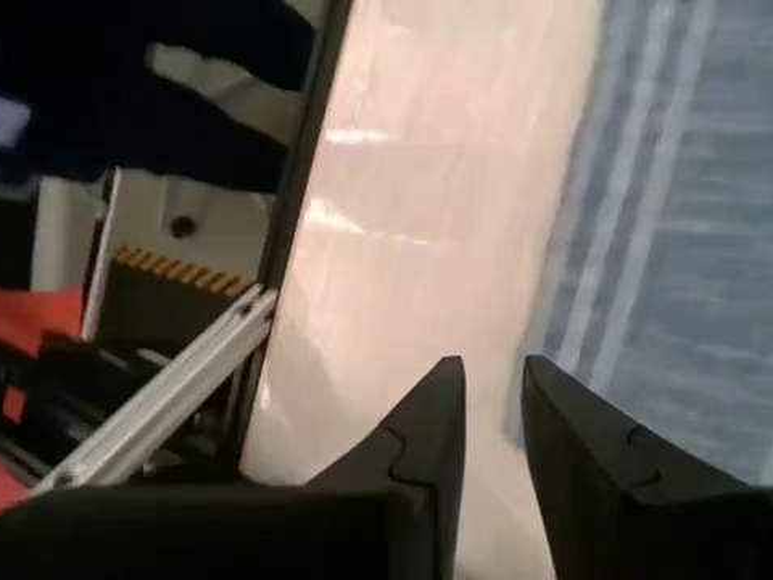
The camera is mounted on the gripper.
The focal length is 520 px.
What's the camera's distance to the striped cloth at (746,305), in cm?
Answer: Roughly 20.6 cm.
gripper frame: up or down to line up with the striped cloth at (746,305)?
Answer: Down.
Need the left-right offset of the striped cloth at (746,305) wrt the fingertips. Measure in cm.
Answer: Right 11.0 cm.
